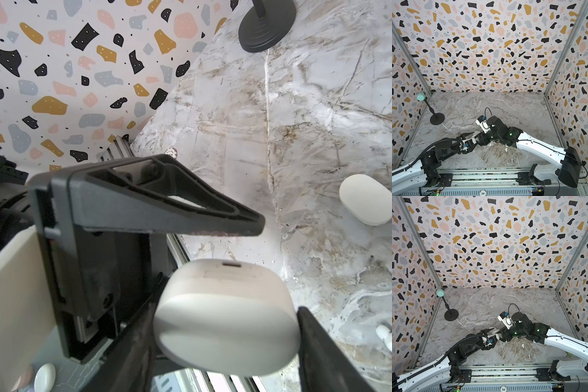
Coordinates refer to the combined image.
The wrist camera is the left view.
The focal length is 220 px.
The image puts the spare case seen at (367,199) at a depth of 9.6 in.
For the charging case seen at (223,326), the width is 2.2 in.
Looking through the camera, the charging case seen at (223,326) is about 3.3 in away.
